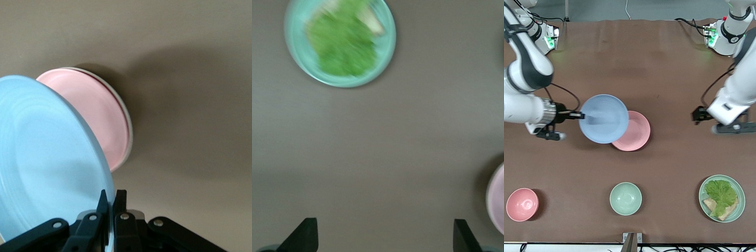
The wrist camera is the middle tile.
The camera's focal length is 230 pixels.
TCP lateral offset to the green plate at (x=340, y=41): left 10.1 cm
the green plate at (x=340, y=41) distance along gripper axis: 28.4 cm
